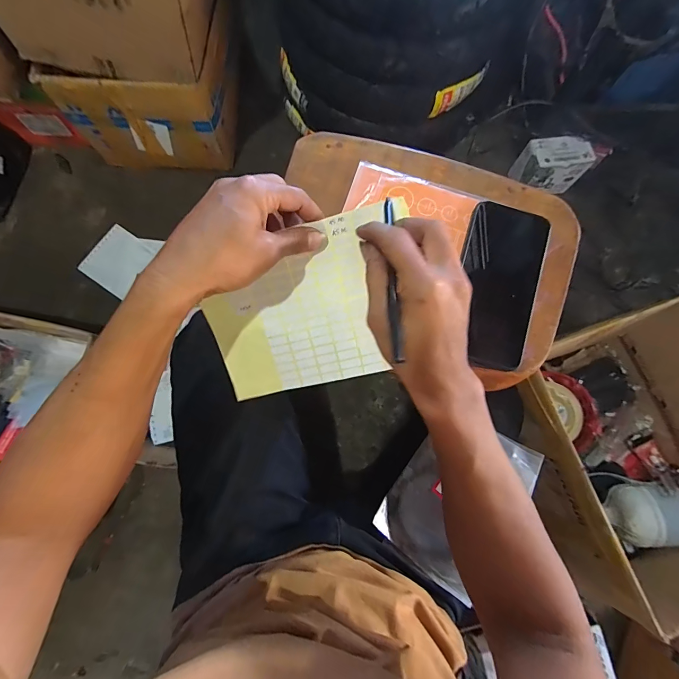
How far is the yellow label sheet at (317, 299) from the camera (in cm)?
34.5
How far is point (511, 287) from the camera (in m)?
0.364
